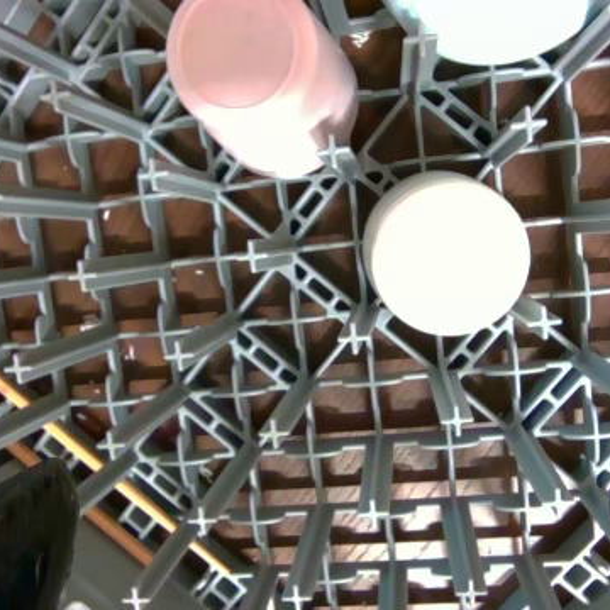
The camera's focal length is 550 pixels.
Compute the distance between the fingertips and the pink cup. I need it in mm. 155 mm.
